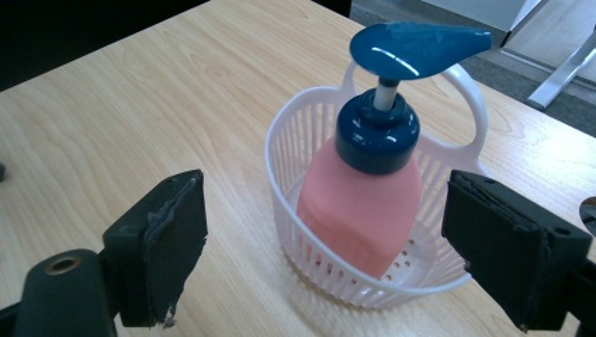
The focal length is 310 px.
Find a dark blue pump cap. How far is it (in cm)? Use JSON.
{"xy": [402, 51], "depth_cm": 10.1}
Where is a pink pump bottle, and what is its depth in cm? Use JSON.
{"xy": [359, 200], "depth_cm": 15.0}
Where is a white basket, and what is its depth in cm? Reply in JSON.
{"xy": [428, 271], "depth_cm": 22.0}
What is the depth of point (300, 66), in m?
0.370
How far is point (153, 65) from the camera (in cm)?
38.5
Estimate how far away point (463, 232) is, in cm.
8.6
